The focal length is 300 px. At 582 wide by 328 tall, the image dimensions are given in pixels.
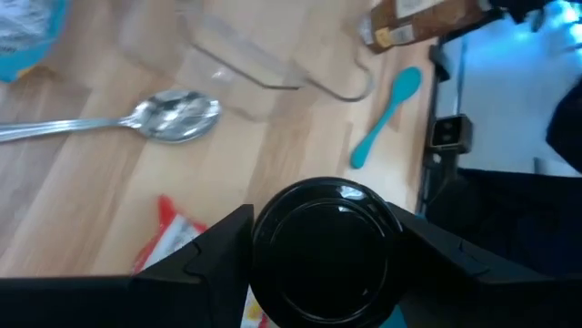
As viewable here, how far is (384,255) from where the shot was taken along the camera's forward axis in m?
0.08

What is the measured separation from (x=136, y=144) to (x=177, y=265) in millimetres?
181

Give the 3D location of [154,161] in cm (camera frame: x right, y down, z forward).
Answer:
(-10.4, -0.4, 22.0)

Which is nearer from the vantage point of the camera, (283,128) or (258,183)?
(258,183)

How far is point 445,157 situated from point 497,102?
270.2 cm

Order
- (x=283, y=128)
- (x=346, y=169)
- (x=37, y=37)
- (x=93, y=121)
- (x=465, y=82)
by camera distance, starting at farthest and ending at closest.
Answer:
(x=465, y=82), (x=346, y=169), (x=283, y=128), (x=93, y=121), (x=37, y=37)

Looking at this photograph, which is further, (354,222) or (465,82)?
(465,82)

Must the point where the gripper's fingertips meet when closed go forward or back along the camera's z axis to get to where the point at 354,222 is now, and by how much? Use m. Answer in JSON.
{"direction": "back", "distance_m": 0.025}

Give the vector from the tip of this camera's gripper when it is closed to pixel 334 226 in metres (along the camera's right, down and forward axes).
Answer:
(0.002, -0.002, -0.025)

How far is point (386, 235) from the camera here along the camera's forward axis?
0.275ft

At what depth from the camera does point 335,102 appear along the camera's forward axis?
330 mm

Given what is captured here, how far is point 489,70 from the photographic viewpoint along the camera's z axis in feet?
8.28

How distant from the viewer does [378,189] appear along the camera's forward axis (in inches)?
14.01

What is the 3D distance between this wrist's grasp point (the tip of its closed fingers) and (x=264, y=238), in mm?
31

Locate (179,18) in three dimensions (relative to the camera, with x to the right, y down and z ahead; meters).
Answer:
(-0.093, -0.122, 0.241)

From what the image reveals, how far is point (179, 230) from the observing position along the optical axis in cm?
20.2

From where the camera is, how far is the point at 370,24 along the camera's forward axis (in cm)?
35.4

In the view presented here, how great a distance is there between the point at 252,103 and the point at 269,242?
20.7 centimetres

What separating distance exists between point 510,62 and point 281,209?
3.38 metres

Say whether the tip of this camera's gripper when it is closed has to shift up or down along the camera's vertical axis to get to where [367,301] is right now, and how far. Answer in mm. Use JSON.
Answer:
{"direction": "down", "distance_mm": 18}

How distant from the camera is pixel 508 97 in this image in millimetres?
2572

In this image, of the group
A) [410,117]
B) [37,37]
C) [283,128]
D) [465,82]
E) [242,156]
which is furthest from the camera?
[465,82]

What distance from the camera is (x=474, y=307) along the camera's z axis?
0.06 metres

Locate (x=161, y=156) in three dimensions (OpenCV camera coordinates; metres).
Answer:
(-0.100, -0.008, 0.224)

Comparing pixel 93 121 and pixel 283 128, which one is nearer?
pixel 93 121

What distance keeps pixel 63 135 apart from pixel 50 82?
35 mm

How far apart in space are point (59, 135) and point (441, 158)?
1.350 ft
